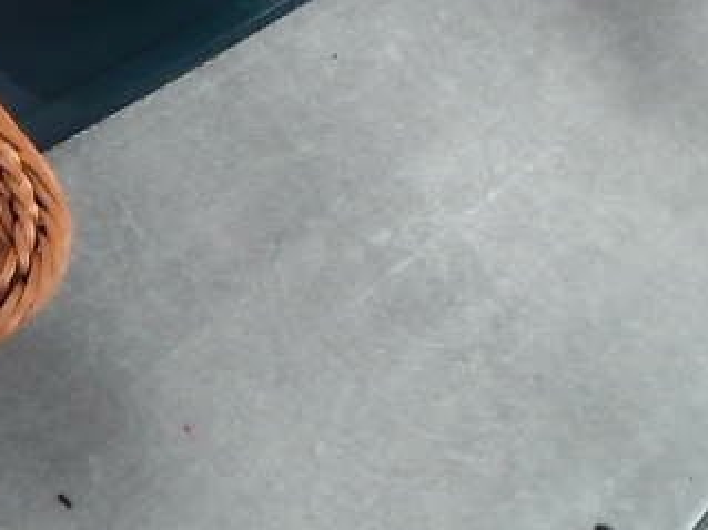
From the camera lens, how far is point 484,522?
346 millimetres

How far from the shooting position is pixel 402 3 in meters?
0.42

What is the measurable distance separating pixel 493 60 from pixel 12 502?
25.9cm

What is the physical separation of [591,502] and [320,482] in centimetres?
10.3

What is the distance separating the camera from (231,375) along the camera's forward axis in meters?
0.34

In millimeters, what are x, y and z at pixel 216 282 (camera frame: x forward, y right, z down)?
(348, -47, 6)

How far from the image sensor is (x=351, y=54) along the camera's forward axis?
406 millimetres

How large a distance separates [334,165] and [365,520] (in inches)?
5.25

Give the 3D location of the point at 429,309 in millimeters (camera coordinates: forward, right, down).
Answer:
(372, 28, 16)

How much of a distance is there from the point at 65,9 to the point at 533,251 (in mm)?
196

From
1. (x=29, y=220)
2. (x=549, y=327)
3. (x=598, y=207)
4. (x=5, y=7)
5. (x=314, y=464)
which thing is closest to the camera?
(x=29, y=220)

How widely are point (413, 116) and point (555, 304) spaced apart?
9.4 centimetres

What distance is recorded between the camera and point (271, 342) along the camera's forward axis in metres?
0.35

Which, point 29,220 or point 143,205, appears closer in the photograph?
point 29,220

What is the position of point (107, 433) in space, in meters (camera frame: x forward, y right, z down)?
(0.316, -0.077, 0.053)

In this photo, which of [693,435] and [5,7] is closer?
[5,7]

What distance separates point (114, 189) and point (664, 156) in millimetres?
237

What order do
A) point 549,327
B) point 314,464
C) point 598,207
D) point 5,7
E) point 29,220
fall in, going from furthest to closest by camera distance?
point 598,207
point 549,327
point 5,7
point 314,464
point 29,220

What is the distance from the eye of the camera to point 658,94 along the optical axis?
0.45 meters

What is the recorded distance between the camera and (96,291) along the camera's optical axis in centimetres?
33.3

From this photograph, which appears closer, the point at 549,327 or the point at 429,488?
the point at 429,488

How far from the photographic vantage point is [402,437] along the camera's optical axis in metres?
0.35

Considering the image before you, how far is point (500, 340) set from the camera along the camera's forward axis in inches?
14.83
